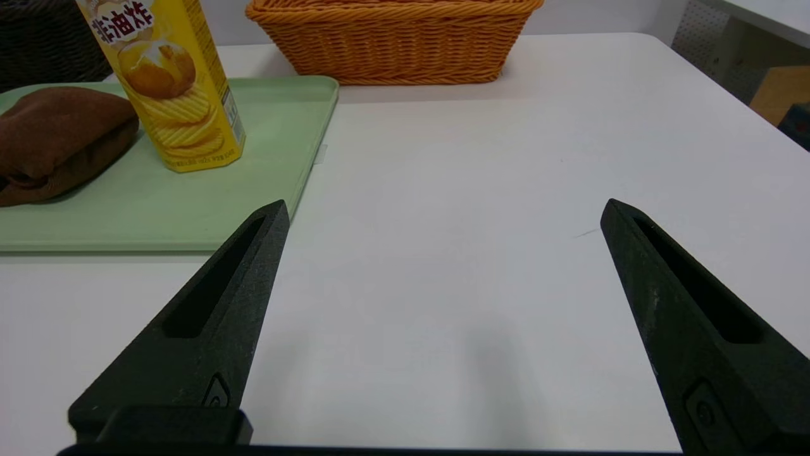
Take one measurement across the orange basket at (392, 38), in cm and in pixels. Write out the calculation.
Physical size: about 24.5 cm
Edge pixels: (274, 42), (514, 42)
Size in pixels = 514 - 274 = 240 px
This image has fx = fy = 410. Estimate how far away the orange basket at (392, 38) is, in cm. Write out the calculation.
Depth = focal length * physical size / size in pixels = 410 * 24.5 / 240 = 41.9 cm
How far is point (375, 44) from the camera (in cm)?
41.3
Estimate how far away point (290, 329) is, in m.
0.224
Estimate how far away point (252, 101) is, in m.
0.436
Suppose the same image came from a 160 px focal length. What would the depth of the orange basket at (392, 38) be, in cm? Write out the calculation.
Depth = focal length * physical size / size in pixels = 160 * 24.5 / 240 = 16.3 cm
